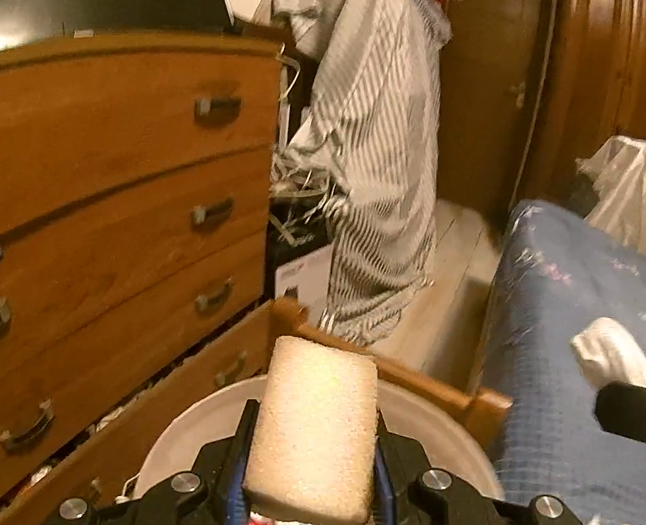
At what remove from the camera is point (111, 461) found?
52.3cm

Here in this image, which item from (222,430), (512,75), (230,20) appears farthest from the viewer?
(512,75)

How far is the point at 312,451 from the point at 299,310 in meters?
0.273

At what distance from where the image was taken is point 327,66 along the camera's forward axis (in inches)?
43.47

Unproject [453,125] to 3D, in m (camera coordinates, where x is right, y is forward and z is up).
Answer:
(0.879, 2.357, 0.957)

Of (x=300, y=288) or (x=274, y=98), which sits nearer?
(x=274, y=98)

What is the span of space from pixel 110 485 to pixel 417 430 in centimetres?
59.9

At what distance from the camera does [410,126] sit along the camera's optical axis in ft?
4.198

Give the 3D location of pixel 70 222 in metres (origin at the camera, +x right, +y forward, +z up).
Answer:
(-0.308, 0.389, 0.062)

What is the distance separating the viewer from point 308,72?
3.959 feet

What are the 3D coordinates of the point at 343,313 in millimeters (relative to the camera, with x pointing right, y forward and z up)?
(64, 1144, -154)

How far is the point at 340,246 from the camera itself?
3.397 feet

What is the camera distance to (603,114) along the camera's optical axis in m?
1.478

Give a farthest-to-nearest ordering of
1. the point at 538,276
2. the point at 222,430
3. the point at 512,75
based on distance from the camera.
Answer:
the point at 512,75 → the point at 538,276 → the point at 222,430

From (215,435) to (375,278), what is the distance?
0.982 metres

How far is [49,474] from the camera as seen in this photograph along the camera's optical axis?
40.2cm

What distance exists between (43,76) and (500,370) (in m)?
0.641

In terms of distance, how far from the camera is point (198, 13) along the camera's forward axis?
68.8 centimetres

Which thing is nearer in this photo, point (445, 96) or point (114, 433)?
point (114, 433)

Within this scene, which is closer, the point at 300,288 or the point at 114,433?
the point at 114,433

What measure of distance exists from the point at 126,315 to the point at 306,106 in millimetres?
946

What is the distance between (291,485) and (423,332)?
1214 mm

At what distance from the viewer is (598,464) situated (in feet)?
0.852
